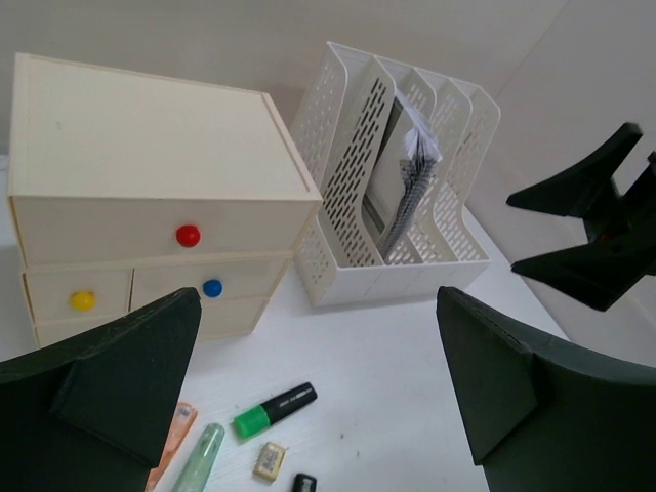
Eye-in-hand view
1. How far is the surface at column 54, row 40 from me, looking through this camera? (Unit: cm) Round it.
49 cm
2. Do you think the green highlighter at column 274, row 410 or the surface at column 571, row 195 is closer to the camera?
The surface at column 571, row 195
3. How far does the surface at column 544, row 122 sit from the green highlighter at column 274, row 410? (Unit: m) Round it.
0.77 m
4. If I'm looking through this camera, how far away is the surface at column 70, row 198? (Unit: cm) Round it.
26 cm
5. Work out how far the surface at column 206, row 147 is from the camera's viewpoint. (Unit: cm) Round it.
35 cm
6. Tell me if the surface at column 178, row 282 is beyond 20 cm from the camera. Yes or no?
Yes
